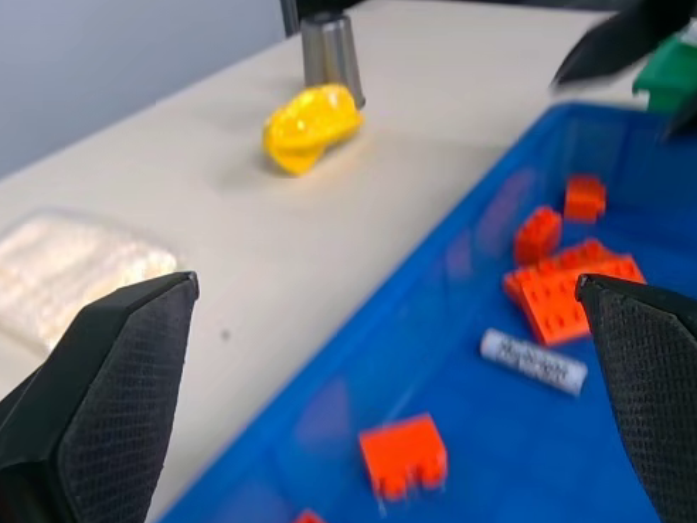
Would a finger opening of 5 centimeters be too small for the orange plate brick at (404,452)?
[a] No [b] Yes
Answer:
[a]
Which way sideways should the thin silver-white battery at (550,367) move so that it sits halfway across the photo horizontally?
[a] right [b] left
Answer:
[b]
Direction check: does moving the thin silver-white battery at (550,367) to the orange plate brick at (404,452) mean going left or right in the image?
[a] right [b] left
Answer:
[b]
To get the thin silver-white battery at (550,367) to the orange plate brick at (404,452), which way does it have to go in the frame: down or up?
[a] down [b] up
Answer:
[a]
